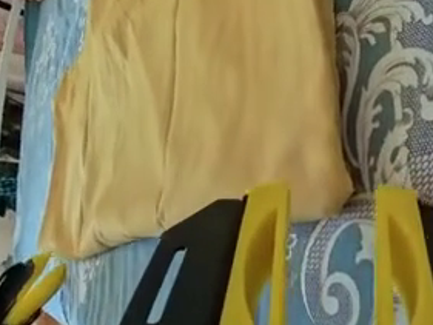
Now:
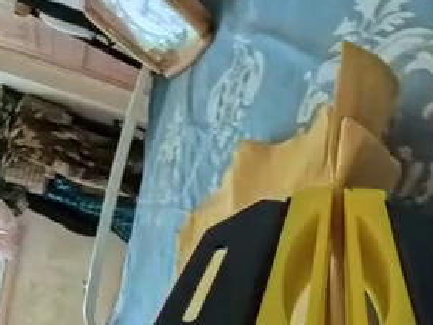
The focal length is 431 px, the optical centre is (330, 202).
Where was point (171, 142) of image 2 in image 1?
[47, 49]
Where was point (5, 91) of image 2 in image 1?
out of view
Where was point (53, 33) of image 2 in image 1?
out of view
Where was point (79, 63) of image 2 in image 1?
out of view
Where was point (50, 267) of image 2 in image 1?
out of view
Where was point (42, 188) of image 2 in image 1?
out of view
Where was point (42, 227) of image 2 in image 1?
out of view
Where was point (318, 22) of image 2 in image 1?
out of view
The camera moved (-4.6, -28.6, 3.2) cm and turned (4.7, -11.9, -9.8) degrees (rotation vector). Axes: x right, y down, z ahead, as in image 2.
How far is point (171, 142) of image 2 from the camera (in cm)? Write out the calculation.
In image 1: (47, 49)
Lens distortion: too large to triangulate
Depth by eye ≈ 118.0 cm
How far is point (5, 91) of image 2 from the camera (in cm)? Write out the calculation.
In image 1: out of view, so can't triangulate
Depth by eye ≈ 226.4 cm
